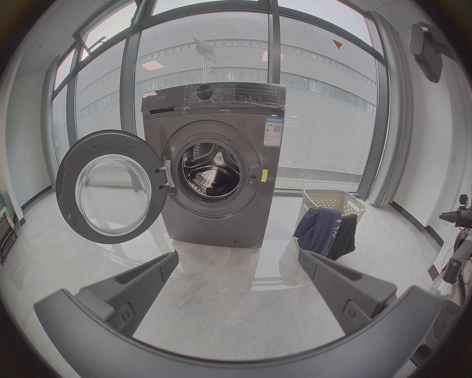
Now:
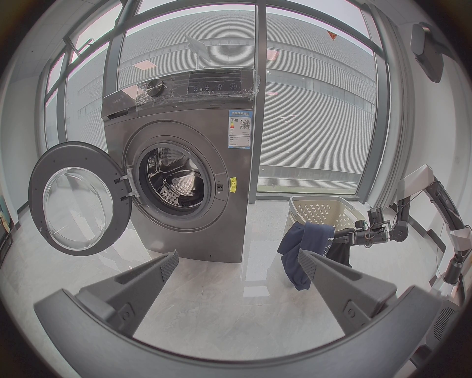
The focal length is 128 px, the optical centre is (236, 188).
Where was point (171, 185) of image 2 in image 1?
[194, 179]
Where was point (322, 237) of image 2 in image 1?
[332, 219]
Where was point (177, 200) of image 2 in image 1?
[205, 192]
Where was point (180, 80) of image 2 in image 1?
[227, 89]
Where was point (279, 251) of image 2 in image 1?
[295, 235]
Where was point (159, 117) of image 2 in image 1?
[206, 117]
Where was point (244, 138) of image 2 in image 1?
[276, 139]
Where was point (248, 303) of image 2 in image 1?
[271, 282]
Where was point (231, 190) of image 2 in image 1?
[263, 180]
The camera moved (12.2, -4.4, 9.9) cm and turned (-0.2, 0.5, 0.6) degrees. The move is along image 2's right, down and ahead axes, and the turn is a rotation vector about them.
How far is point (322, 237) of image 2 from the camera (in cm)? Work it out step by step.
Match in image 1: (332, 219)
Lens distortion: too large to triangulate
Depth by eye: about 39.3 cm
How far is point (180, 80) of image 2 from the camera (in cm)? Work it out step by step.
Match in image 1: (227, 89)
Lens distortion: too large to triangulate
Depth by eye: about 28.1 cm
